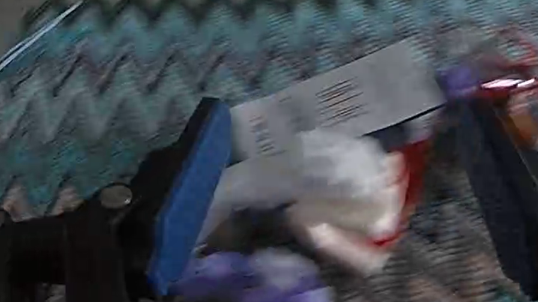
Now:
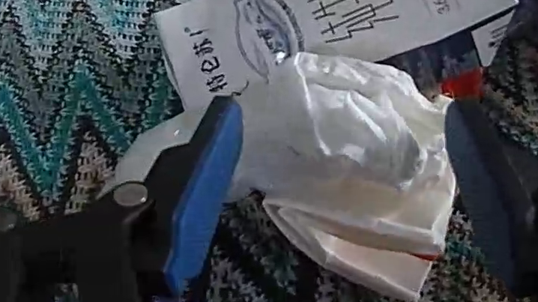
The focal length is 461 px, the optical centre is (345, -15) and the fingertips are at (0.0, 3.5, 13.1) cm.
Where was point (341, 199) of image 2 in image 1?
[328, 208]
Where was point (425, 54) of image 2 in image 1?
[386, 133]
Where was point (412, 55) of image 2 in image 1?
[379, 133]
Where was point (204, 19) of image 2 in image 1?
[260, 111]
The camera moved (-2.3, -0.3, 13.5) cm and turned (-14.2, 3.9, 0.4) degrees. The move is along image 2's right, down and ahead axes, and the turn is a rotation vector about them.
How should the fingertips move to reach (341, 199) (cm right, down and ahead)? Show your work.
In image 1: (328, 208)
Lens distortion: too large to triangulate
Estimated depth ≈ 13.4 cm
Right of the camera ≈ -0.1 cm
Down from the camera ≈ 6.8 cm
Offset = (right, down, depth) - fingertips = (-0.1, 6.8, 13.4) - (0.0, 3.5, 13.1) = (-0.1, 3.3, 0.3) cm
If I closed now, would that point be between the fingertips? no
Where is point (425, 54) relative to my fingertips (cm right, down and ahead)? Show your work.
In image 1: (386, 133)
Lens distortion: small
Corrected for the turn = (386, 133) rotated by (14.2, -3.9, -0.4) degrees = (354, 13)
Parallax in x = 354 - 425 = -71 px
Pixels from centre = 354 - 345 = 9 px
Depth = (focal length · move right - pixels from centre · move ahead) / parallax = (461 · (-2.3) - 9 · 13.5) / (-71) = (-1060.3 - 121.5) / (-71) = -1181.8 / (-71) = 16.6 cm
Right of the camera = (x - centre x) · depth / focal length = (425 - 345) · 16.6 / 461 = 2.9 cm
Down from the camera = (y - centre y) · depth / focal length = (54 - (-15)) · 16.6 / 461 = 2.5 cm
Offset = (right, down, depth) - fingertips = (2.9, 2.5, 16.6) - (0.0, 3.5, 13.1) = (2.9, -1.0, 3.5) cm
If I closed now, would that point be between the fingertips? no
